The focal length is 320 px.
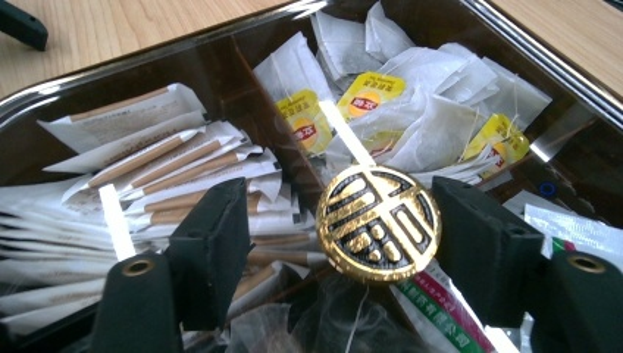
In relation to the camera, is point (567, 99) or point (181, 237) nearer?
point (181, 237)

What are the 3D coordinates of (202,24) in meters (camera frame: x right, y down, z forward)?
(-0.087, -0.121, 0.254)

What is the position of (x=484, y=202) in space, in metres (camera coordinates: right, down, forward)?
(0.044, 0.007, 0.081)

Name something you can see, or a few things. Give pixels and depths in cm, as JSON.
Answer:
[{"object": "gold-and-black round knob", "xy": [378, 224], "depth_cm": 9.0}]

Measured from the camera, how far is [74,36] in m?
0.249

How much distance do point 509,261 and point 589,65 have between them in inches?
9.88

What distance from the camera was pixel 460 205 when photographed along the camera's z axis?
8.2 cm

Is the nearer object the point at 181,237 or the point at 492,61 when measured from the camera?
the point at 181,237

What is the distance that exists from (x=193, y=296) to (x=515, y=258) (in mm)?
68

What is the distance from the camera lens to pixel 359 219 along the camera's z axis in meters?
0.091

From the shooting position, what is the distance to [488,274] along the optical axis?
0.071 metres

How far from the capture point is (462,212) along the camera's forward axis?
0.266ft

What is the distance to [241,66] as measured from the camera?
15.7 centimetres

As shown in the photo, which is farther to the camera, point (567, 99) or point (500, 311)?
point (567, 99)

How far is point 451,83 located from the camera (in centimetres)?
15.8

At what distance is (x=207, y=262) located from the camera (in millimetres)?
67

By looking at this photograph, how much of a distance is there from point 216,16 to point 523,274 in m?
0.273

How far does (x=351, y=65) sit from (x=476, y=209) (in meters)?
0.113
